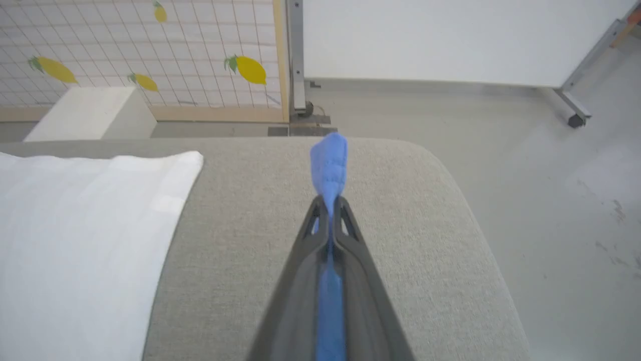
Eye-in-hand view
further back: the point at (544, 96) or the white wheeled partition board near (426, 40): the point at (544, 96)
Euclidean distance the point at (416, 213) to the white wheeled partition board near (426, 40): 31.1 in
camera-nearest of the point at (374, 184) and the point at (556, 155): the point at (374, 184)
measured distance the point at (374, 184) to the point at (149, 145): 12.6 in
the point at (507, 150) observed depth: 34.5 in
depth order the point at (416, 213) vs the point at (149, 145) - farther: the point at (149, 145)
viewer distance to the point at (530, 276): 24.3 in
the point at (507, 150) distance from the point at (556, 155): 7.2 in
